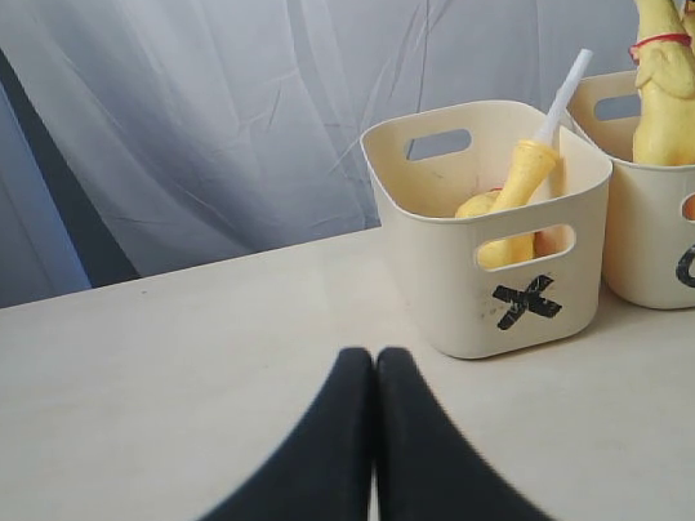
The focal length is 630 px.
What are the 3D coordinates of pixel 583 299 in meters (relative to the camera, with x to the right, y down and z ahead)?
(0.196, 0.032, 0.525)

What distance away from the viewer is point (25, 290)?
1.106 metres

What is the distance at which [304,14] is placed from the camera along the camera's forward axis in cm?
78.7

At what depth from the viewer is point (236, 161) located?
920 mm

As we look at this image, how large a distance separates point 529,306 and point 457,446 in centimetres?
44.9

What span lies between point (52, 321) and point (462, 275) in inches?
18.91

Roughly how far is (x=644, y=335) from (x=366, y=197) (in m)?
0.479

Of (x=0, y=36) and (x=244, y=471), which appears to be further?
(x=0, y=36)

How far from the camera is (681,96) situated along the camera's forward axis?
510 mm

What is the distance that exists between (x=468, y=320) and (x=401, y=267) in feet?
0.287

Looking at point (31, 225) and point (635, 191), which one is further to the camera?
point (31, 225)

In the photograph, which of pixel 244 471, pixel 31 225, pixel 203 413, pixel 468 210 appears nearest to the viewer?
pixel 244 471

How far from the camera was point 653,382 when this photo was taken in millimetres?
492

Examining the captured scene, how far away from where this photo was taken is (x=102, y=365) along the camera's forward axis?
636 millimetres

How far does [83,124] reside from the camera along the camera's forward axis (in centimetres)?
92.5

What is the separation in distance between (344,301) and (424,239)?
0.191 meters

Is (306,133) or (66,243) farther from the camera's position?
(66,243)

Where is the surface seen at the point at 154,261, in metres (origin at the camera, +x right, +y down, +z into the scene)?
(-0.318, 0.000, 1.062)

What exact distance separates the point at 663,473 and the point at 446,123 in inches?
15.51

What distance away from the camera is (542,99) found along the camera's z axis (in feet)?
2.875

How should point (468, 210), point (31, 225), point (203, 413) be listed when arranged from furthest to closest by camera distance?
point (31, 225)
point (468, 210)
point (203, 413)

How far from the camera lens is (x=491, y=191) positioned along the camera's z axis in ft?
2.302

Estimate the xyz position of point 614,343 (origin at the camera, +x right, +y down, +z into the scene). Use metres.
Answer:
(0.225, 0.070, 0.535)
